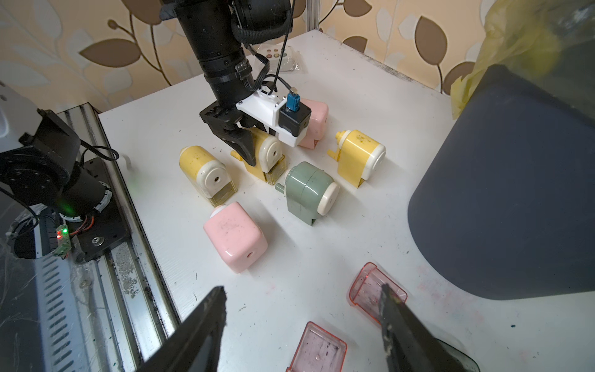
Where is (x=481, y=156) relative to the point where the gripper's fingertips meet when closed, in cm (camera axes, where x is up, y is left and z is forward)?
(7.2, -16.1, 9.3)

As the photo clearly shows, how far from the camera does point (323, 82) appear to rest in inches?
22.96

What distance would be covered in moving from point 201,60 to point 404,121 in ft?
1.417

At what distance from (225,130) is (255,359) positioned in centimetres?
27.9

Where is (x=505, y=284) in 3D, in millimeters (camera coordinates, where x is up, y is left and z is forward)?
(-109, -232, 238)

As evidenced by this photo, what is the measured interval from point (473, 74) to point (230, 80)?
0.268m

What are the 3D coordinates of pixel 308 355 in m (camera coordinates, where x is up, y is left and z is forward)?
(-0.197, -0.007, 0.254)

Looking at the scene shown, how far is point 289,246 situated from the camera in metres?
0.328

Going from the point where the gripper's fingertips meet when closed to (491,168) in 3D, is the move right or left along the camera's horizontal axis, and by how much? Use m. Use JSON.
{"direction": "right", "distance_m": 0.164}

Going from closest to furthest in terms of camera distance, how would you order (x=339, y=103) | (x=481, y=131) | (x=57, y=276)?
(x=481, y=131) → (x=57, y=276) → (x=339, y=103)

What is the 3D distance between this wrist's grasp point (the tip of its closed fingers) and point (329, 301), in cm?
21.8

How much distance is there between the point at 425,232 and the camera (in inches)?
11.62

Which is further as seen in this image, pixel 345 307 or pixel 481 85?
pixel 345 307

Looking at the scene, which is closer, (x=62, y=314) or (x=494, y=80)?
(x=494, y=80)

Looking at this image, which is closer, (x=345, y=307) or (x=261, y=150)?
(x=345, y=307)

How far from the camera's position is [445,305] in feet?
0.925

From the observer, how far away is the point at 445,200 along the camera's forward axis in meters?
0.243

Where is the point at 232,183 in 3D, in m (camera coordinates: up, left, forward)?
(0.000, 0.123, 0.363)

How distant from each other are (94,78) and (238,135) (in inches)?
18.97

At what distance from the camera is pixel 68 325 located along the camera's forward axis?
272 millimetres

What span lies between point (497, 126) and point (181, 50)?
0.711m

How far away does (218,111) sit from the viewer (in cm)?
29.3

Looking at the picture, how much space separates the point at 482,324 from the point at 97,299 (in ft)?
1.701

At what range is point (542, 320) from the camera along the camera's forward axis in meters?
0.271

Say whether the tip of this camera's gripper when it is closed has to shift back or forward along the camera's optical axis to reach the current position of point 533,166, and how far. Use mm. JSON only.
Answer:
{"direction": "forward", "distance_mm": 58}

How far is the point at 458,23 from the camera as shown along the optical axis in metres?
0.465

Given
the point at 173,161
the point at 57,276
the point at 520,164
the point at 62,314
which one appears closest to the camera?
the point at 520,164
